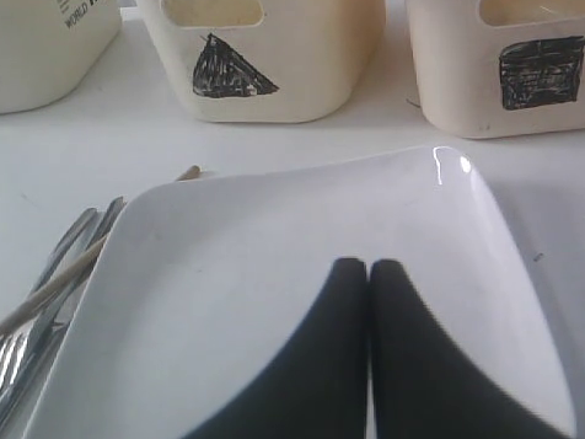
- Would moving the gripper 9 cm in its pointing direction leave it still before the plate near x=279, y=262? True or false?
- true
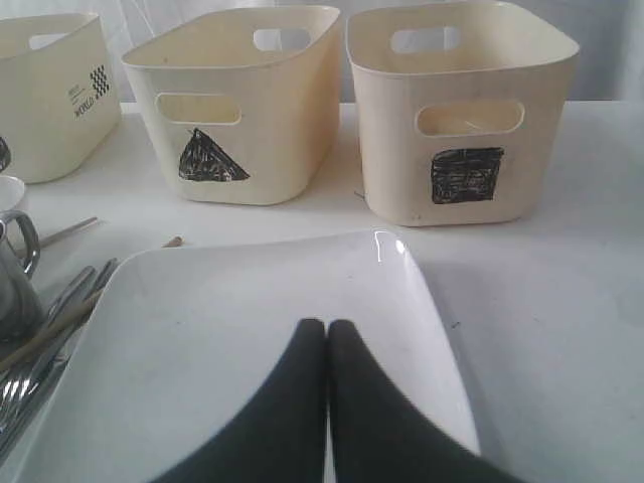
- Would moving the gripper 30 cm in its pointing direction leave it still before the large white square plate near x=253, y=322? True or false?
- false
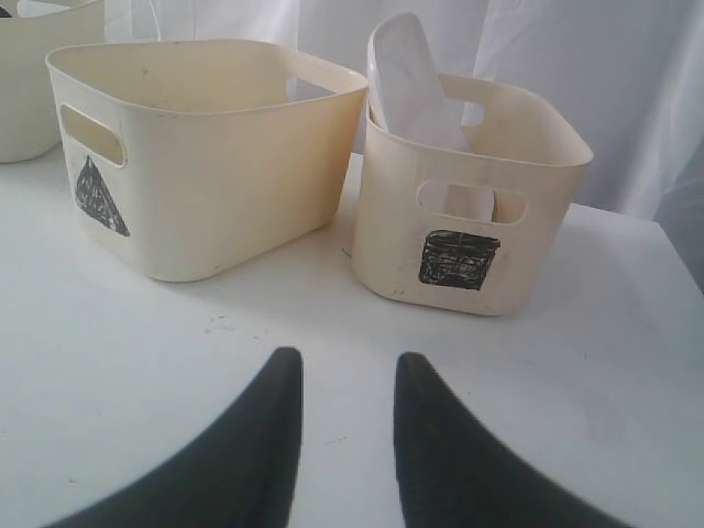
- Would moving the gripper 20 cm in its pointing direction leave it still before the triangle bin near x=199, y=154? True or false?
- true
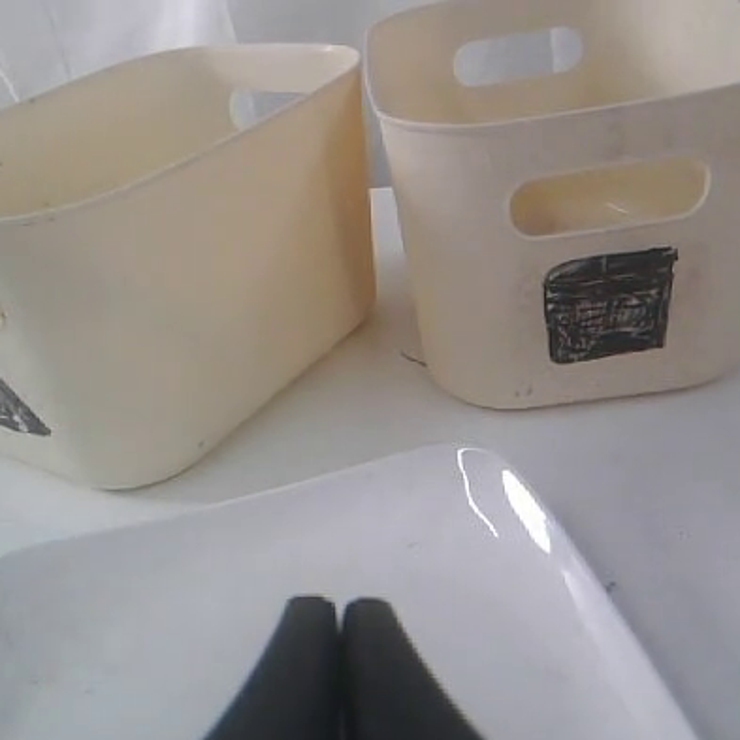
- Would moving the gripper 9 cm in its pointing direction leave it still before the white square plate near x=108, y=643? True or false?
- true
